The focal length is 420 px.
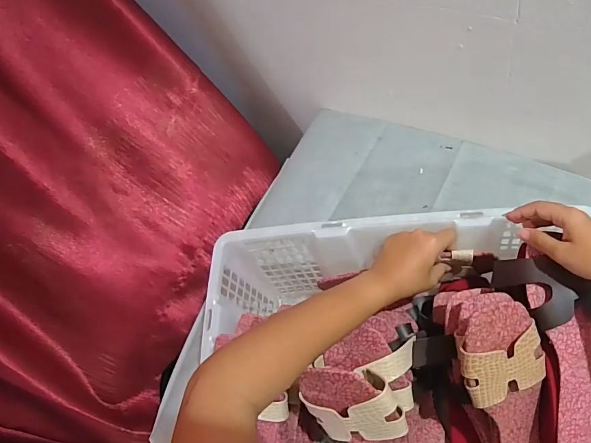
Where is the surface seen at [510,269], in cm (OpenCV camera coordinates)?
(21.6, 4.8, 38.5)

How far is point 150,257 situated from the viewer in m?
0.710

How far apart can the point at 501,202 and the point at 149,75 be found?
0.616 metres

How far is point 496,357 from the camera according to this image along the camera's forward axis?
1.070ft

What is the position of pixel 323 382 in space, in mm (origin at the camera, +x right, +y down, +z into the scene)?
(21, 142, 357)

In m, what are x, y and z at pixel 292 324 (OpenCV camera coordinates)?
(-0.005, 0.087, 0.355)

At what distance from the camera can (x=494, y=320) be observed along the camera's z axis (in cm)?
33.3

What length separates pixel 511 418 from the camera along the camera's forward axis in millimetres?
350

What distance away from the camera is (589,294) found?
345 mm

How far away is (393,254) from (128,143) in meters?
0.487

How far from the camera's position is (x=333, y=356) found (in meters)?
0.429

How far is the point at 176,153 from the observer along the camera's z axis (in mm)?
729

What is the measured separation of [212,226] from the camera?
0.794 m

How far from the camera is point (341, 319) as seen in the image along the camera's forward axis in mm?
379
